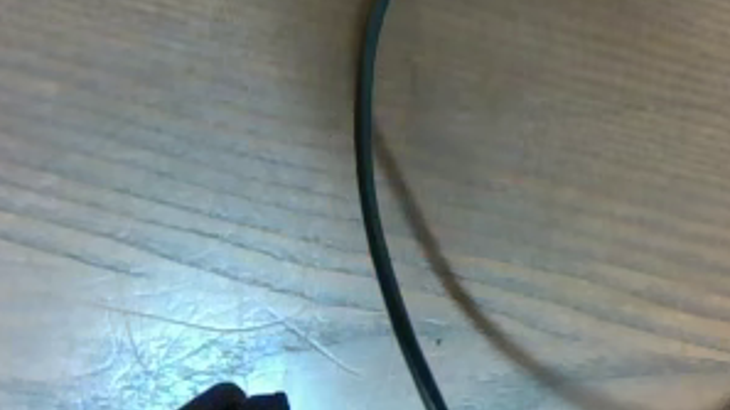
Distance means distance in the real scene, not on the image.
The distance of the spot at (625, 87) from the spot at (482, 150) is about 52 mm.
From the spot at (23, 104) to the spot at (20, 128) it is 7 mm.
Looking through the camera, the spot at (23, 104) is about 247 mm away.
